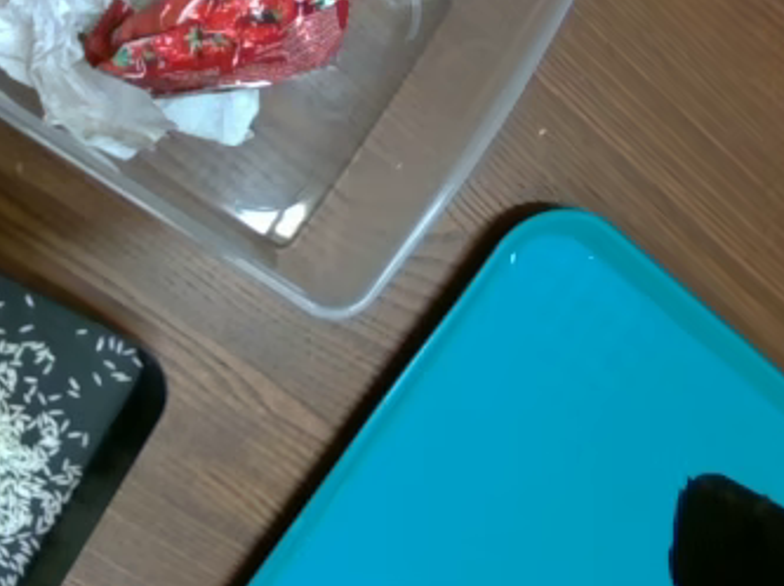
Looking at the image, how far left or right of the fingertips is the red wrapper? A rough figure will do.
Left by 28mm
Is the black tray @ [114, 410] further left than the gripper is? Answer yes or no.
Yes
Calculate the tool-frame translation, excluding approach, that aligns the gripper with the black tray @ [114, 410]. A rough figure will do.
Left by 97mm, down by 167mm
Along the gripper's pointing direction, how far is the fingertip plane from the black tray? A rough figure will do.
Approximately 222mm
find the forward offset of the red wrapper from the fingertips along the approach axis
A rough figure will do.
Approximately 242mm
